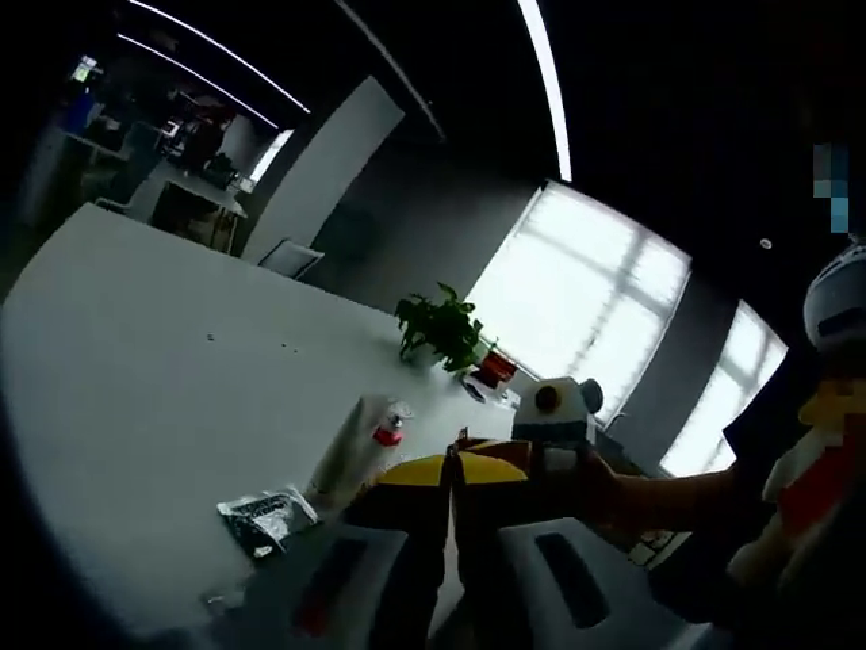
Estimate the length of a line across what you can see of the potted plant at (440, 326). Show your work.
True size ≈ 34.4 cm
Endpoints: (398, 318), (479, 334)
Size in the image = √((479 − 398)² + (334 − 318)²) = 83 px
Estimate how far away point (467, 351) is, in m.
1.118
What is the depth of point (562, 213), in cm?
254.5
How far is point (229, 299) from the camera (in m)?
0.606
